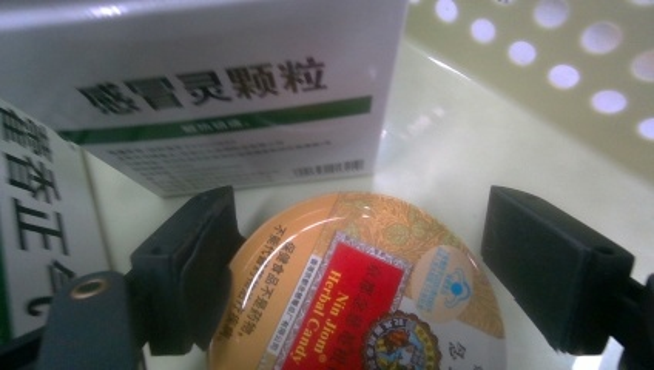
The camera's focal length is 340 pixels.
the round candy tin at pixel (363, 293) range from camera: 81 millimeters
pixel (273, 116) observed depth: 73 millimeters
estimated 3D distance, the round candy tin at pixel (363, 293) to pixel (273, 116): 47 millimeters
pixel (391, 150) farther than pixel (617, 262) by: 66 millimeters
